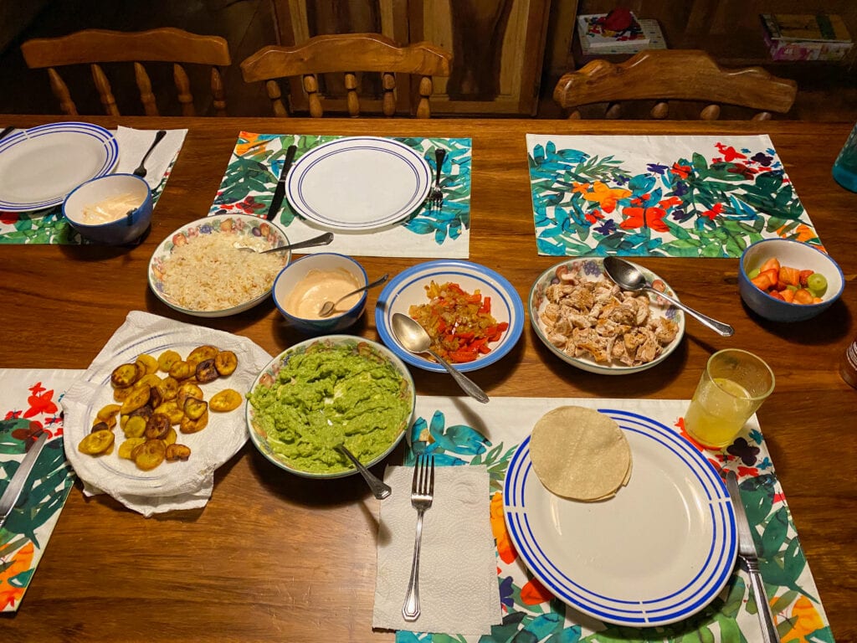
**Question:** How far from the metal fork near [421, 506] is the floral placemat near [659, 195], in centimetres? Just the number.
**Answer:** 68.7

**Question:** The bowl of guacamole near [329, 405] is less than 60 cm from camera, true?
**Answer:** no

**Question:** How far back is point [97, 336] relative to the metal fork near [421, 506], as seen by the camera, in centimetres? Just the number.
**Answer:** 18.5

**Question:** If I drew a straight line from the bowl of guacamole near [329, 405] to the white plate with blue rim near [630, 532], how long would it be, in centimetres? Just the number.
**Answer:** 39.5

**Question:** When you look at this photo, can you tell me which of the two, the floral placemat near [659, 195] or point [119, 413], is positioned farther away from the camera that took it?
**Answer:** floral placemat near [659, 195]

